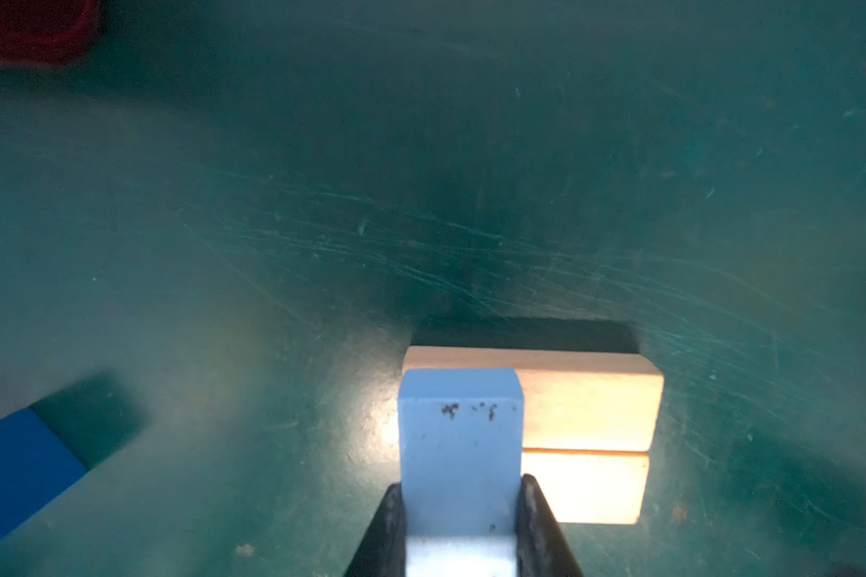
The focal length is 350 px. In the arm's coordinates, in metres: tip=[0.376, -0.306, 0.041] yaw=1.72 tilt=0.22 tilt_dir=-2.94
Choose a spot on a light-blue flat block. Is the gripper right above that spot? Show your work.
Light-blue flat block: at (460, 437)
Spot straight below the gripper: (452, 495)
Offset right in the picture: about 0.001 m
Offset up in the picture: about 0.023 m
Picture right, in the arm's axes = (cos(yaw), sin(yaw)) = (cos(1.72), sin(1.72)) = (-0.149, 0.989)
Picture up, in the arm's axes = (-sin(yaw), cos(yaw)) = (-0.989, -0.149)
Move = offset right * picture right + offset up * picture up = 0.001 * (-0.149, 0.989) + 0.023 * (-0.989, -0.149) = (-0.023, -0.002) m
New position = tip + move = (0.376, -0.306) + (-0.023, -0.002) = (0.353, -0.308) m
Distance to move = sqrt((-0.023)^2 + (-0.002)^2) = 0.023 m
Lined up (within 0.02 m)? 0.023 >= 0.02, so no
